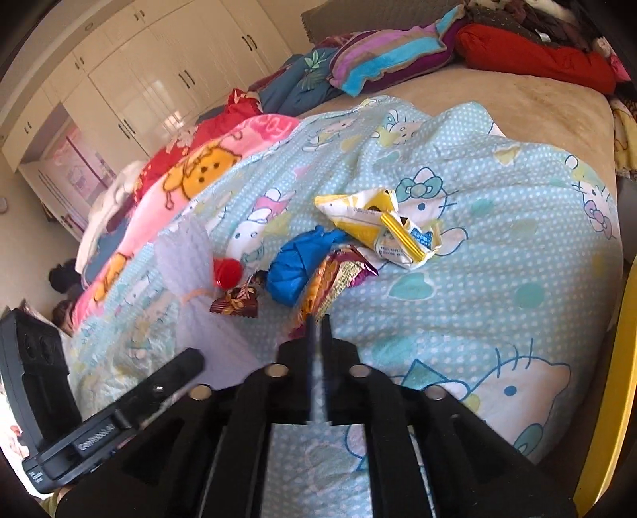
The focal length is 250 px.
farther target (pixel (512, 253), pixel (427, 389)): Pixel (512, 253).
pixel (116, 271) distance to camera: 49.4 centimeters.
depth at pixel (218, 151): 46.7 centimeters.
